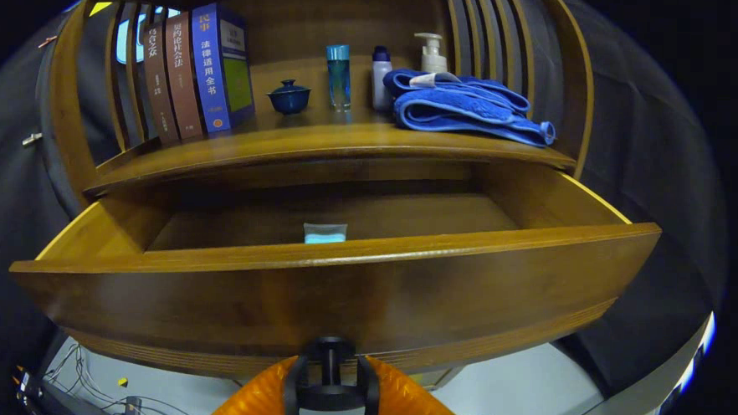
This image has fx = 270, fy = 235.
1. Now determine: the countertop @ x=311, y=143 or the dark knob @ x=330, y=350, which is farther from the camera? Answer in a sentence.
The countertop sits farther back.
2. Checking: how far is point x=424, y=213 from my camera right now? Tell me briefly.
Around 33.2 centimeters.
3. Can you tell if point x=159, y=101 is more than 20 centimeters away from the camera?
yep
